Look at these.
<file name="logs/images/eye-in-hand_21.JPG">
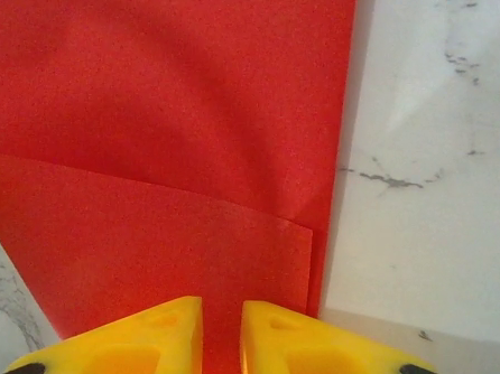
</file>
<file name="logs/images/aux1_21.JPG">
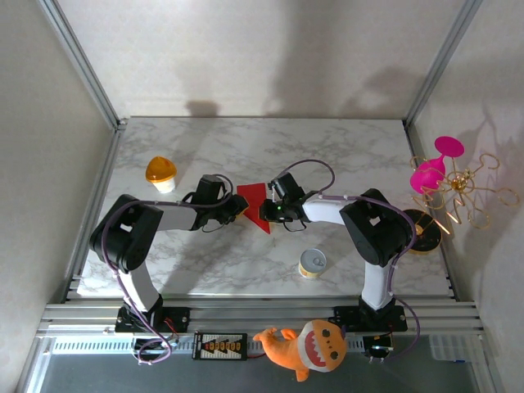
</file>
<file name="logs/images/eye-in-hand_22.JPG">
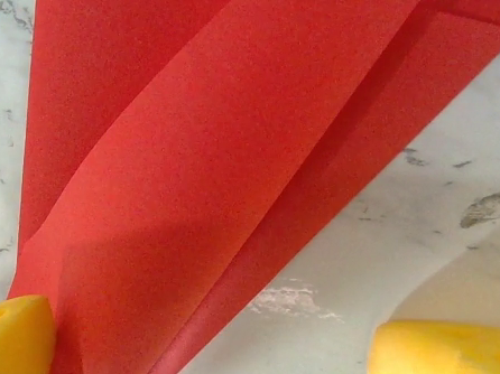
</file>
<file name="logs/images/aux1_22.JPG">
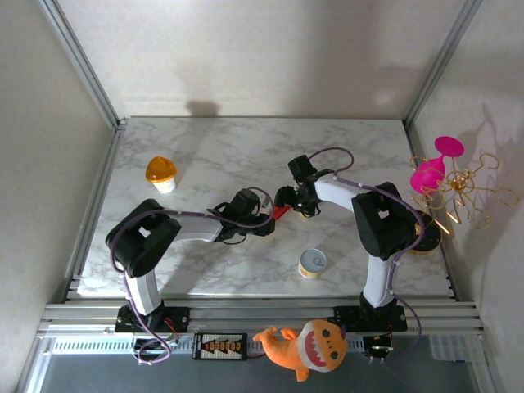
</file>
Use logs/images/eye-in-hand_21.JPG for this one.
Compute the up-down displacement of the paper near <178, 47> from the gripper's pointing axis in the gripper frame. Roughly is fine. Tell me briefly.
0.05 meters up in the tool frame.
